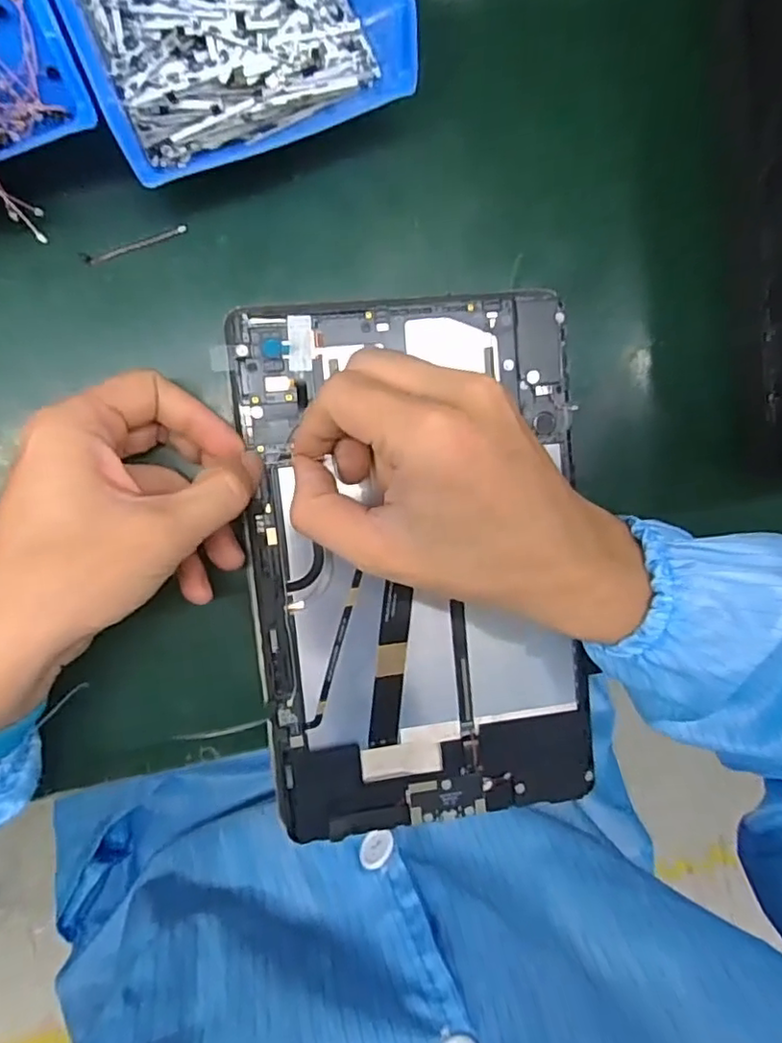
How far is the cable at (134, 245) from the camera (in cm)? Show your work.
Endpoints: (83, 262), (188, 230)
Physical span ≈ 5.0 cm
Span in the image = √((188 - 83)² + (262 - 230)²) = 110 px
Focal length ≈ 620 px
Depth = focal length · physical span / span in the image = 620 · 5.0 / 110 = 28.2 cm
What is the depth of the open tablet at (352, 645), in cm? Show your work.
Endpoints: (392, 300), (432, 821)
Physical span ≈ 24.1 cm
Span in the image = √((432 - 392)² + (821 - 300)²) = 523 px
Depth = focal length · physical span / span in the image = 620 · 24.1 / 523 = 28.6 cm
